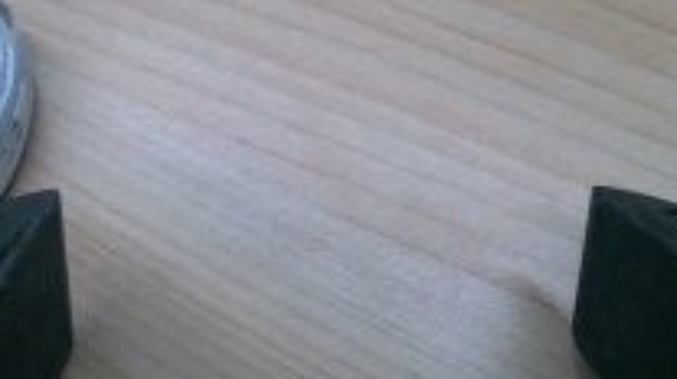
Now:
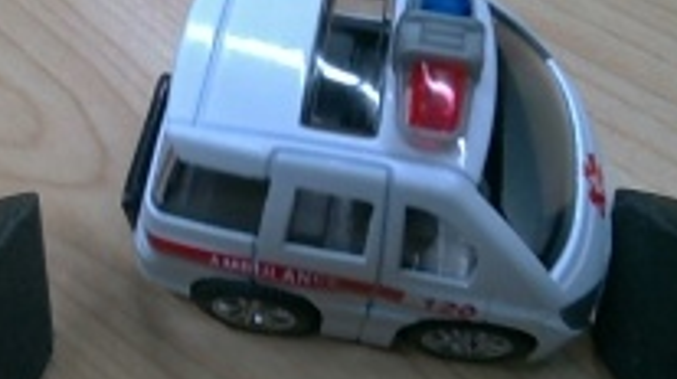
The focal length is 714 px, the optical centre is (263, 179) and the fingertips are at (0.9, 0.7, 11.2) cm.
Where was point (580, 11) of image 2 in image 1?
out of view
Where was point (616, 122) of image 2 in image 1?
[48, 21]
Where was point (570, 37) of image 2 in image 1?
out of view
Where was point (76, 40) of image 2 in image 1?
out of view
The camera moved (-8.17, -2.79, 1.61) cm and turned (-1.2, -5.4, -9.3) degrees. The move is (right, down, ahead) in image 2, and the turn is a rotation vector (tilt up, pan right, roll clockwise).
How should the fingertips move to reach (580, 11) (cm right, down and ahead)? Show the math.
Match in image 1: out of view, so can't triangulate
Depth ≈ 13.1 cm
Right of the camera = (x − centre x) × depth / focal length = (580 − 263) × 13.1 / 714 = 5.8 cm
Down from the camera = (y − centre y) × depth / focal length = (11 − 179) × 13.1 / 714 = -3.1 cm
Offset = (right, down, depth) − fingertips = (5.8, -3.1, 13.1) − (0.9, 0.7, 11.2) = (4.9, -3.8, 1.9) cm
If I closed now, would that point be between the fingertips? no
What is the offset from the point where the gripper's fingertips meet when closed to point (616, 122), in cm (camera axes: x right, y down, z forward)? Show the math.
Match in image 1: (48, 21)
Lens distortion: small
Without the rotation = (48, 21) rotated by (1.2, 5.4, 9.3) degrees = (147, -18)
Parallax in x = 147 − 616 = -469 px
Pixels from centre = 147 − 263 = -116 px
Depth = (focal length × move right − pixels from centre × move ahead) / parallax = (714 × (-8.17) − (-116) × 1.61) / (-469) = (-5833.38 − (-186.76)) / (-469) = -5646.62 / (-469) = 12.0 cm
Right of the camera = (x − centre x) × depth / focal length = (616 − 263) × 12.0 / 714 = 5.9 cm
Down from the camera = (y − centre y) × depth / focal length = (122 − 179) × 12.0 / 714 = -1.0 cm
Offset = (right, down, depth) − fingertips = (5.9, -1.0, 12.0) − (0.9, 0.7, 11.2) = (5.0, -1.7, 0.8) cm
If I closed now, would that point be between the fingertips? no
